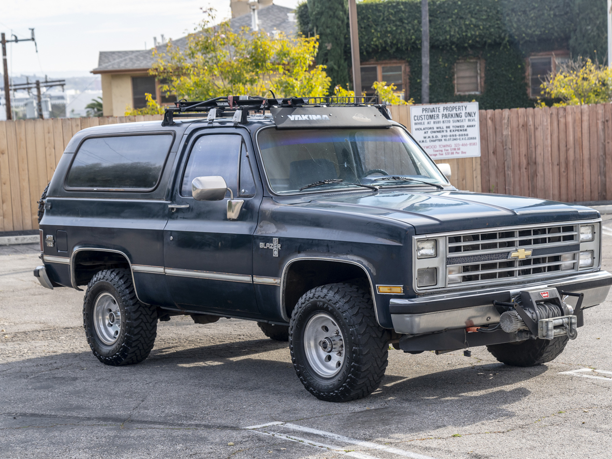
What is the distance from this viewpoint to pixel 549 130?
19.8 metres

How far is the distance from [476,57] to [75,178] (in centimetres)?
2639

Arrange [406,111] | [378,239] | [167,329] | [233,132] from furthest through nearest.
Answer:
1. [406,111]
2. [167,329]
3. [233,132]
4. [378,239]

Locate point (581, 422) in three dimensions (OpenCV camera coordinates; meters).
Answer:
(1.74, 1.22, 5.28)

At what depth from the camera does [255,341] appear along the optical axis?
8.64 m

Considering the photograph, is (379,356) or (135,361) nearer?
(379,356)

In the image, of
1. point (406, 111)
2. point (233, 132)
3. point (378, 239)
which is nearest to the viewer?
point (378, 239)

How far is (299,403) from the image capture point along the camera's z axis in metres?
6.10

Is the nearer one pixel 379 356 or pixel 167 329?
pixel 379 356

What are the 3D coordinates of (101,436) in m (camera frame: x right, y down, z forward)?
(-1.32, 1.34, 5.46)

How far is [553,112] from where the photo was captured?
64.7ft

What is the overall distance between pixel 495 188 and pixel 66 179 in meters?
13.7

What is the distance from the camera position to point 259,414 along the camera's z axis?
19.2 ft

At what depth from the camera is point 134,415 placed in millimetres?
5974

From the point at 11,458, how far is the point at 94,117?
13439 mm

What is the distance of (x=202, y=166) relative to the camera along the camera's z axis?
710cm

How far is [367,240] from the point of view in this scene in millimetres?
5626

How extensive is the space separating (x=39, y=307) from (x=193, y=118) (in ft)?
14.2

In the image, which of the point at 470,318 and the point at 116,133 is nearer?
the point at 470,318

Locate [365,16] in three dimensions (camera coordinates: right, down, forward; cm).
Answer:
(223, -798, 3141)

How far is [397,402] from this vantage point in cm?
600

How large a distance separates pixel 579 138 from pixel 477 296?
15.3 meters

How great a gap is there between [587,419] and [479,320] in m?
0.93
